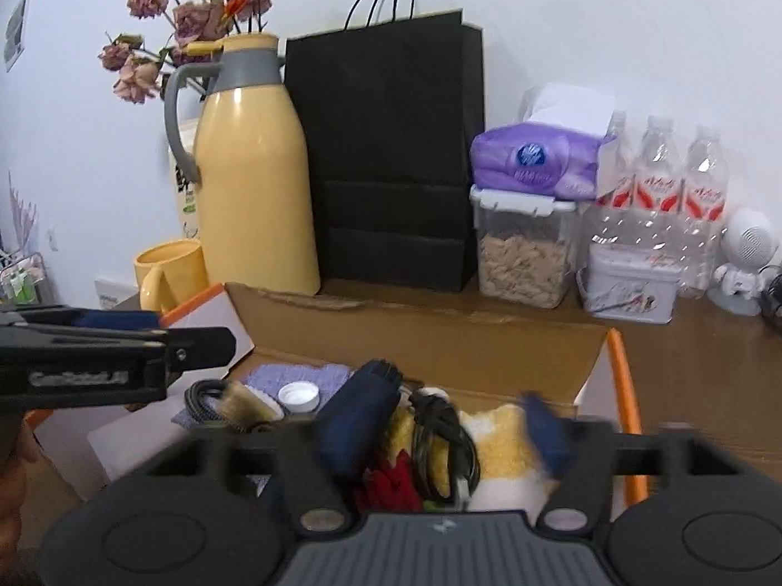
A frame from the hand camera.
Q: How far should the jaws open to grab the box located at [526, 234]? Tell me briefly.
A: Somewhere near 108 mm.
